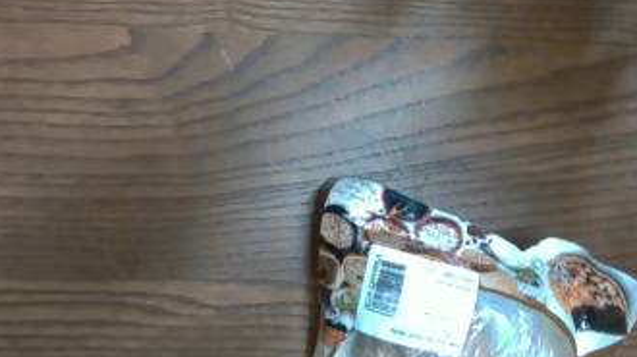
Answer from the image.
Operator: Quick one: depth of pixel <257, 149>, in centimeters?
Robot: 31.1
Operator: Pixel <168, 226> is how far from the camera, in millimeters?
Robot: 306
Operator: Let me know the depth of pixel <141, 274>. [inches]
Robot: 12.0
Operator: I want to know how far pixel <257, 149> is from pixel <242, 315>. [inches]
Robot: 3.2
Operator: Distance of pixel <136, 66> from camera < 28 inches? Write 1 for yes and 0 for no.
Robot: 1
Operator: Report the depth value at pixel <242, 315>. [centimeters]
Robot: 30.7
